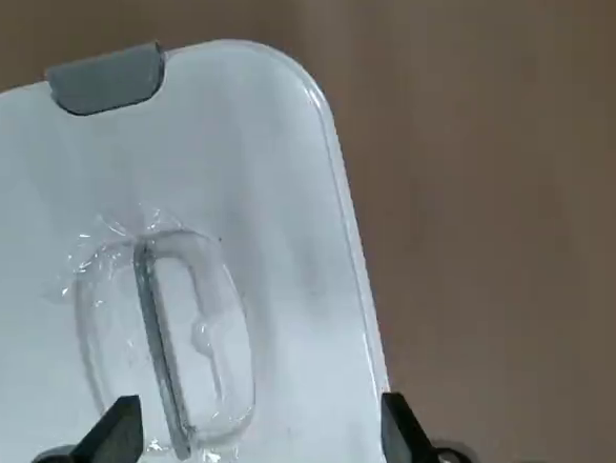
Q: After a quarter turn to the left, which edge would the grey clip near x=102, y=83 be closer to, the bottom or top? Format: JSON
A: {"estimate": "bottom"}
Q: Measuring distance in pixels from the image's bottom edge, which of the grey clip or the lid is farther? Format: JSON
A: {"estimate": "the grey clip"}
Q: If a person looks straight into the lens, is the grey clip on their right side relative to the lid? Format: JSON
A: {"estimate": "yes"}
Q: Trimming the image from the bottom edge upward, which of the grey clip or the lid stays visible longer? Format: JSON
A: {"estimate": "the grey clip"}
